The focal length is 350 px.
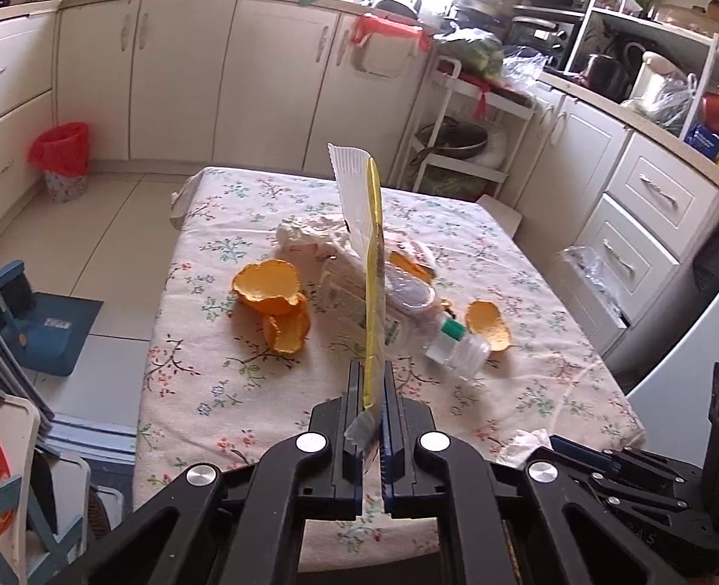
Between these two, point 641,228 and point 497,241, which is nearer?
point 497,241

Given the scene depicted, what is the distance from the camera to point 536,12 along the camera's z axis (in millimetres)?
1123

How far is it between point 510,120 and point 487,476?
4.690ft

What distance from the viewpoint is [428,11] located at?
132.1 centimetres

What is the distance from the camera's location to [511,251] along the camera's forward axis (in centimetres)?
52.8

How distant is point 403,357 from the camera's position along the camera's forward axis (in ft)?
1.027

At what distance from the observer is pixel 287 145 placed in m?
1.267

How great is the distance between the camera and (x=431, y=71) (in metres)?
1.099

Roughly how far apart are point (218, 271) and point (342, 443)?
0.287 metres

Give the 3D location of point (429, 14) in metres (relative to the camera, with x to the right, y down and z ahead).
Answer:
(0.347, -1.385, 1.335)

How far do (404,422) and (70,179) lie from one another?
142.1 cm

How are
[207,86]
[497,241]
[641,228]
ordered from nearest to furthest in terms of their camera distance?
[497,241] < [641,228] < [207,86]

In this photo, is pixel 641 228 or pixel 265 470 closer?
pixel 265 470

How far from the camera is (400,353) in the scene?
0.316m

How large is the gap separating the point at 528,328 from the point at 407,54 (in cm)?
102.7

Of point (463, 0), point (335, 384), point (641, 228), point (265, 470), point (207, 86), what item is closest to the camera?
point (265, 470)

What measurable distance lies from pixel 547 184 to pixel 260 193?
1.007 m

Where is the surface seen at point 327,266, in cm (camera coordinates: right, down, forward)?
(-2.9, -2.4, 32.5)

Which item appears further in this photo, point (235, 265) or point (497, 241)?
point (497, 241)

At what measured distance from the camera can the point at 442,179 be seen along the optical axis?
47.92 inches

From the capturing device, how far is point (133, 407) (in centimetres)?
58.2

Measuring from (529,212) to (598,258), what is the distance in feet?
1.173

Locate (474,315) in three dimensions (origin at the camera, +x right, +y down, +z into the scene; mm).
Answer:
(122, 25, 360)
